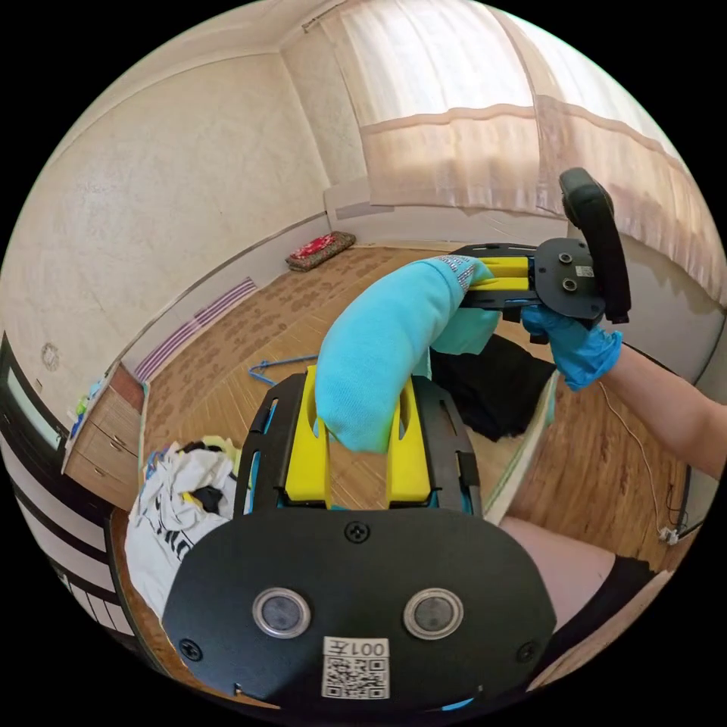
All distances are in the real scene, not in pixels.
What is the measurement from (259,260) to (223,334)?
72.8cm

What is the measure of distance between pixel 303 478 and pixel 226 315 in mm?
1782

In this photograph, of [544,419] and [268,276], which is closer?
[544,419]

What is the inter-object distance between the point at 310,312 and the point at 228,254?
3.440 ft

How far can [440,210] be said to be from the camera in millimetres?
1059

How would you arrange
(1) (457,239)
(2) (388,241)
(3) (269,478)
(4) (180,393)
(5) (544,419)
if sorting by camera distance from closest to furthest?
1. (3) (269,478)
2. (5) (544,419)
3. (4) (180,393)
4. (1) (457,239)
5. (2) (388,241)

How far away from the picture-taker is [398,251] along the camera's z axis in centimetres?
126.9

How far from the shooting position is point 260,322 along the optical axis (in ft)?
3.65

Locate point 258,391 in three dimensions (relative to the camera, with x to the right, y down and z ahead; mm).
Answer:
(-376, 82, 685)

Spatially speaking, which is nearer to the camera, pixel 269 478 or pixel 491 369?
pixel 269 478

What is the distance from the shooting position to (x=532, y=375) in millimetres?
397

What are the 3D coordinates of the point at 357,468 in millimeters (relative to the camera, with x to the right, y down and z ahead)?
(-20, 212, 423)

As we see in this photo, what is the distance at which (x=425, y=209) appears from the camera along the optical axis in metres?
1.12

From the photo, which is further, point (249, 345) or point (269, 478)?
point (249, 345)

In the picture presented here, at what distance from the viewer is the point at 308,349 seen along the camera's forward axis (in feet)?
2.56

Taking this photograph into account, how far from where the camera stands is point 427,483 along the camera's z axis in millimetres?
65

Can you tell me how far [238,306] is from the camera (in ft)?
4.81

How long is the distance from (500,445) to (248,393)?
778 mm

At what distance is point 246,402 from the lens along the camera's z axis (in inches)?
26.31

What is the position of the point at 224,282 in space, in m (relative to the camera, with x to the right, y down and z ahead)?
(-1.106, -0.669, 1.365)

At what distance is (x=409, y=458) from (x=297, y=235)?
2047 mm

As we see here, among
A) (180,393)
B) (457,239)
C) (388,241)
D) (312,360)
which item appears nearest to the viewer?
(312,360)

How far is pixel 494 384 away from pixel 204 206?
2.00 meters
